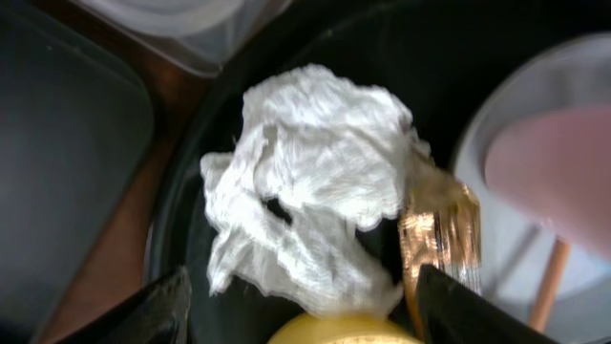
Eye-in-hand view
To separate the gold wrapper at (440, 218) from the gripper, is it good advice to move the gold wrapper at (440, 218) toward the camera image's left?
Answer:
no
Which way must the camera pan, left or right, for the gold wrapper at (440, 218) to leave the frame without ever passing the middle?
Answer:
left
